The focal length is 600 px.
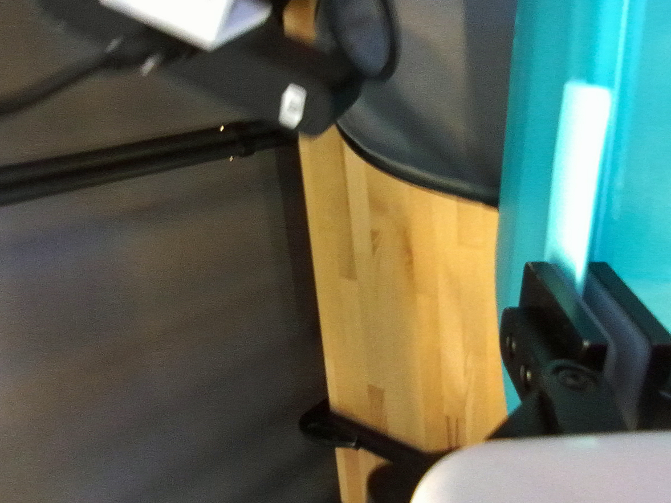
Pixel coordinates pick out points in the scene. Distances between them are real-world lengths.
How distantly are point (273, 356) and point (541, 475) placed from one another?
100.2 centimetres

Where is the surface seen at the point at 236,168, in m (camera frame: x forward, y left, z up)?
(0.950, 0.157, 0.131)

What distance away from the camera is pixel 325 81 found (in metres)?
0.273

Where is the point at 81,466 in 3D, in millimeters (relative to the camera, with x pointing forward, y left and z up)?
(833, 353, -299)

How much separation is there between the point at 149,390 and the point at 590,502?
0.894 metres

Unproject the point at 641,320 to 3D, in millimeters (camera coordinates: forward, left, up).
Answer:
(124, -63, -14)

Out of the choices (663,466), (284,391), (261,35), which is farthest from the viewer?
(284,391)

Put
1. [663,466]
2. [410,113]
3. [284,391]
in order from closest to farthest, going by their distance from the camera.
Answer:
[663,466] < [410,113] < [284,391]

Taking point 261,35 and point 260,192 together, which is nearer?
point 261,35

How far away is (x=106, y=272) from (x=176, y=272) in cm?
10.7

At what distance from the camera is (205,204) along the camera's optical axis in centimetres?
92.0

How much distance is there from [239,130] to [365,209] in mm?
305

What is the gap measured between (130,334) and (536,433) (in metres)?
0.846

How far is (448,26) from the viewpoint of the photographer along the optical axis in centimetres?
38.9

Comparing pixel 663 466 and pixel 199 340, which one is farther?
pixel 199 340

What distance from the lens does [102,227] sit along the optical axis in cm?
80.9

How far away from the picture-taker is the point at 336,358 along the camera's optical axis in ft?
2.621

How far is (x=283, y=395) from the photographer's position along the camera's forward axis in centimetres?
108.3

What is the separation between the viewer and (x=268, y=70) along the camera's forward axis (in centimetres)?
27.6

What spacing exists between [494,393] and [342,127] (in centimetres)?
35.5

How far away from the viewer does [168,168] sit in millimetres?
828

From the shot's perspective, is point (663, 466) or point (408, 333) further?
point (408, 333)

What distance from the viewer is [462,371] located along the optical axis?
2.142 feet
